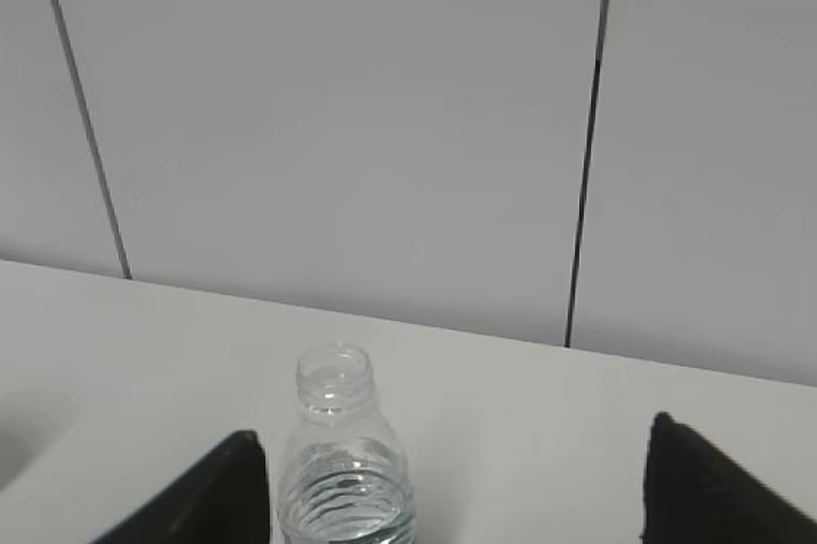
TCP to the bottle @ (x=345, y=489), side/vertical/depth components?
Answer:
4.4 centimeters to the left, 11.6 centimeters down and 14.2 centimeters forward
